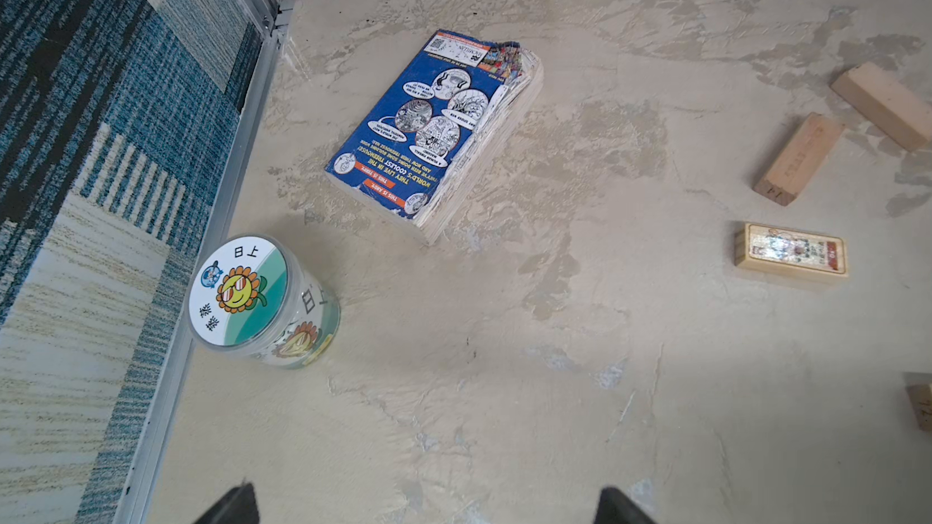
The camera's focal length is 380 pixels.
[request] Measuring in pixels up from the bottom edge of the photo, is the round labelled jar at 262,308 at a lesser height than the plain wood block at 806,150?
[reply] yes
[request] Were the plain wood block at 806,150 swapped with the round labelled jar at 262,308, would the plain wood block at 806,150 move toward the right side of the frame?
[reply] no
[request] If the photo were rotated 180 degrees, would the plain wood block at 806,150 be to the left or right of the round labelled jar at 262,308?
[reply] left
